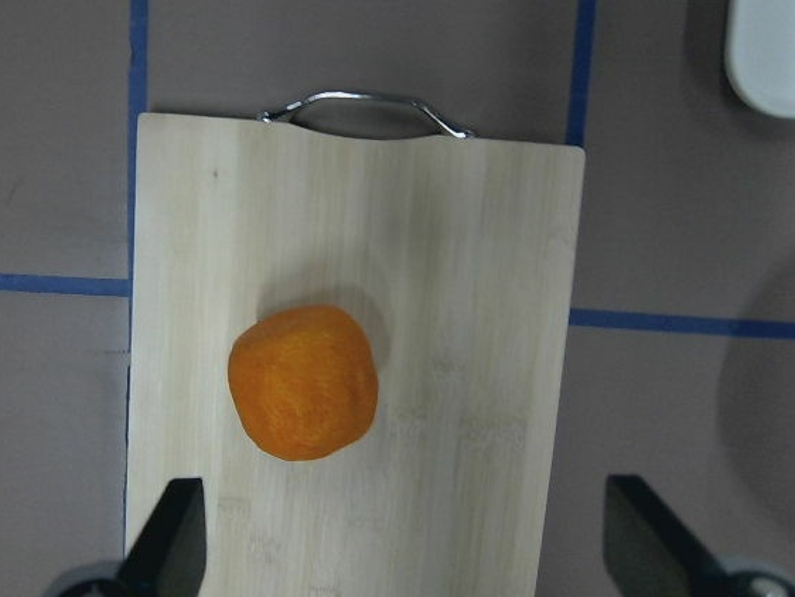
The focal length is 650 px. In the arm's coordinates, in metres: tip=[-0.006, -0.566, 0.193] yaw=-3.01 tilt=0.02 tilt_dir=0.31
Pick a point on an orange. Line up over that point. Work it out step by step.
Orange: pixel (302, 369)
Where the gripper would land: (378, 340)
Gap right in the image ~ -0.033 m
Gap up in the image ~ -0.001 m
Image right, in the arm's axes = (cos(yaw), sin(yaw)) = (cos(-3.01), sin(-3.01)) = (-0.991, -0.131)
Image up, in the arm's axes = (-sin(yaw), cos(yaw)) = (0.131, -0.991)
Move = gap right * image right + gap up * image up = -0.033 * (-0.991, -0.131) + (-0.001) * (0.131, -0.991) = (0.033, 0.005) m
Goal = tip + move = (-0.006, -0.566) + (0.033, 0.005) = (0.027, -0.561) m
Distance to move = sqrt(0.033**2 + 0.005**2) = 0.033 m
Lined up to begin with (within 0.02 m)? 0.033 >= 0.02, so no
